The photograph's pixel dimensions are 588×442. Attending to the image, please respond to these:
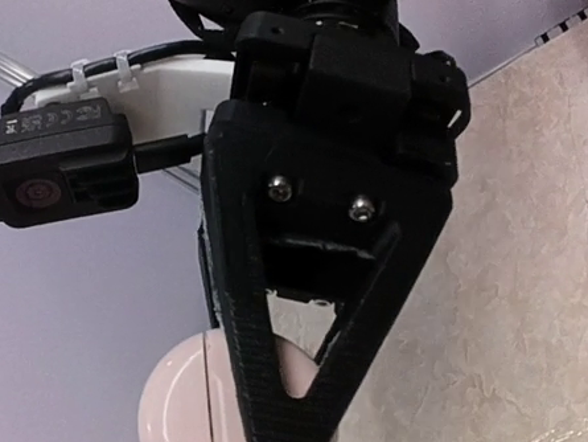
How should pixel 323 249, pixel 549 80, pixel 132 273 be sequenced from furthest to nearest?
pixel 132 273 → pixel 549 80 → pixel 323 249

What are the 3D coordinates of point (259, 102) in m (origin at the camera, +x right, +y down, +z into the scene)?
(-0.009, -0.032, 0.123)

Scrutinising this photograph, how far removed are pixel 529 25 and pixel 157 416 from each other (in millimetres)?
635

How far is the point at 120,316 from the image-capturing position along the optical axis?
71.3 centimetres

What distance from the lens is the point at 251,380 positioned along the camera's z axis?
97 millimetres

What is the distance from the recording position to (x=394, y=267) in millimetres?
112

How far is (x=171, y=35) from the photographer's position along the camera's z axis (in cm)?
65.9

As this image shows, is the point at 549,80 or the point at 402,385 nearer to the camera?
the point at 402,385

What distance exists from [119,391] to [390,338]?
44.8 centimetres

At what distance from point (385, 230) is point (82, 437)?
0.661 meters

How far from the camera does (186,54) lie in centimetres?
13.9

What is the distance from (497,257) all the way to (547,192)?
76 mm

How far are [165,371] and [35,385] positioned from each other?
24.44 inches

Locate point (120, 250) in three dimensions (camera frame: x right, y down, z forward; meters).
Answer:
(-0.296, 0.048, 0.761)

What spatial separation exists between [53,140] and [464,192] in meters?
0.432

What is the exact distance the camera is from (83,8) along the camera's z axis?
629mm

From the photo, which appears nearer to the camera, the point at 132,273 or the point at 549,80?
the point at 549,80

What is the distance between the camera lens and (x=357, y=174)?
0.381 ft

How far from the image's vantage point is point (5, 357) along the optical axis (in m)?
0.568

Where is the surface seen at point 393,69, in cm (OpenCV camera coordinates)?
(2.5, -3.8, 11.1)

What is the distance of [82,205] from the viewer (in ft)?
0.459

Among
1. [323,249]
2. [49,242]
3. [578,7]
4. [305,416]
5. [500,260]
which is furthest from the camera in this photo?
[49,242]

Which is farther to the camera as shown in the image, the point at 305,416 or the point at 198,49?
the point at 198,49
